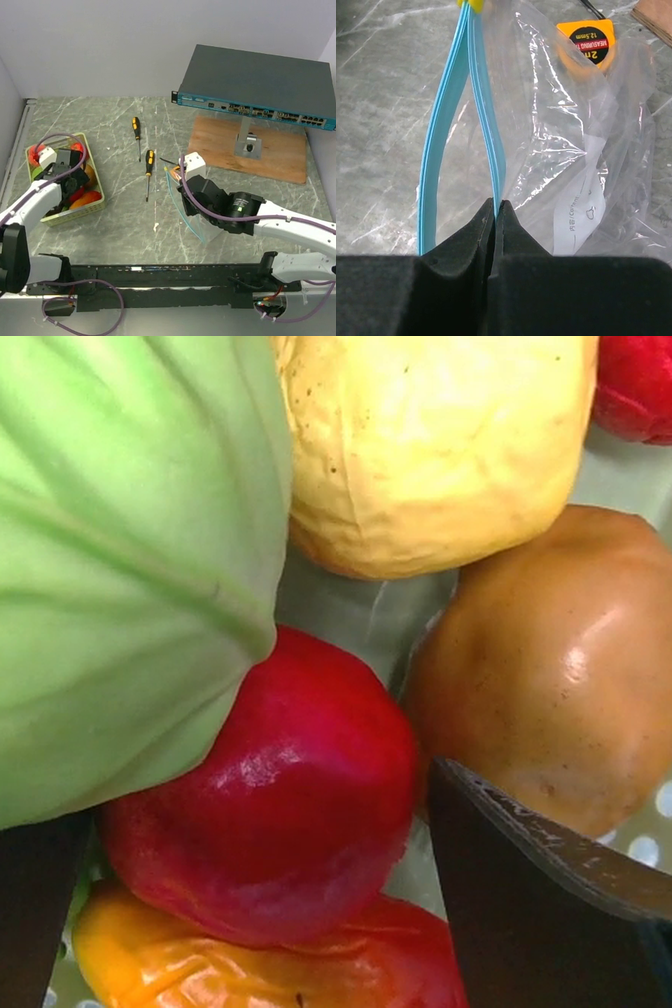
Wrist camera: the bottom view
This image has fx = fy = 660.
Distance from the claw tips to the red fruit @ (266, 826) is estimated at 18 mm.
